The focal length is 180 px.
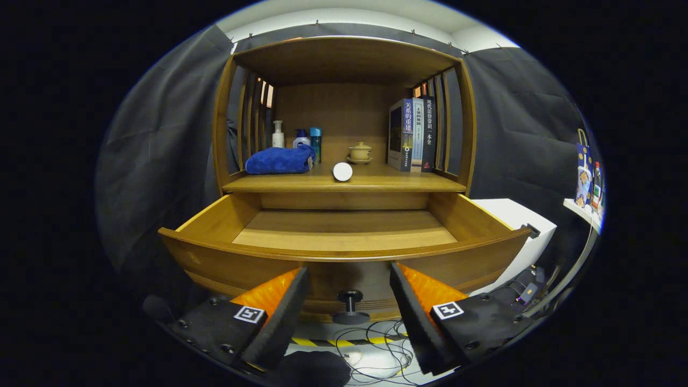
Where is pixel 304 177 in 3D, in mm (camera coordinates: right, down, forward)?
(-100, -61, 390)

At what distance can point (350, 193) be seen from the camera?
18.92 inches

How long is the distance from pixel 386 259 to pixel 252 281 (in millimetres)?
144

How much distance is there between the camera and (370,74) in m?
0.450

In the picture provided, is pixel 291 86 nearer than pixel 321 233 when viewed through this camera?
No

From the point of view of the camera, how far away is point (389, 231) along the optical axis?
1.288 feet

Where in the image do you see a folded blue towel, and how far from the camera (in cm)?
(280, 160), 41.1 cm

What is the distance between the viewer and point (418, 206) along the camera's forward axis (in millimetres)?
506

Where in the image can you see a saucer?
(360,161)

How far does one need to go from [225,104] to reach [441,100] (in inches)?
22.59

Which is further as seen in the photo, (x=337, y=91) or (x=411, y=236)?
(x=337, y=91)

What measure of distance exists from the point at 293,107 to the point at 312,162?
30.4cm

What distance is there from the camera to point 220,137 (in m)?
0.283

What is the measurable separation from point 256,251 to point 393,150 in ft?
1.765

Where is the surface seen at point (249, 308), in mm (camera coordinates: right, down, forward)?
(-53, 65, 65)

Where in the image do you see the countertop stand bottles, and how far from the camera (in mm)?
(304, 141), 576 mm

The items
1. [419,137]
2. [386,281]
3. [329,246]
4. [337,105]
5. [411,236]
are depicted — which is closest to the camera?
[386,281]

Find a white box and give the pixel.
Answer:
(510, 210)

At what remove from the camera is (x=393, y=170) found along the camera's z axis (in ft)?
1.612

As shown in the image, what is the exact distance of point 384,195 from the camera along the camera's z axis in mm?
486

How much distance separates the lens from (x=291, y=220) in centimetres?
43.4
